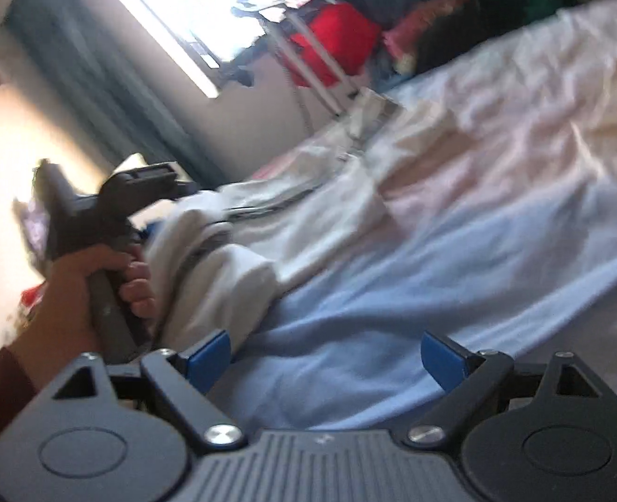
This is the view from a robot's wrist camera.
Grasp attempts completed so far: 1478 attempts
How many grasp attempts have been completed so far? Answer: So far, 1478 grasp attempts have been completed.
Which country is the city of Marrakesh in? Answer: Morocco
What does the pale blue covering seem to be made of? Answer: Soft woven fabric
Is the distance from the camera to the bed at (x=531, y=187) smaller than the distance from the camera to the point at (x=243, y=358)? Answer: yes
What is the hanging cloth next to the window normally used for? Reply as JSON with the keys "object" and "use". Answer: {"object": "curtain", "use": "covering a window to block light and give privacy"}
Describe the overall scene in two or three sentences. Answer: The camera looks across a rumpled surface covered in pale blue, white and pinkish cloth, with a black gripper with blue pads along the bottom edge. On the left, a hand is holding a dark device with a handle. In the background there is a bright window, a dark curtain and something red.
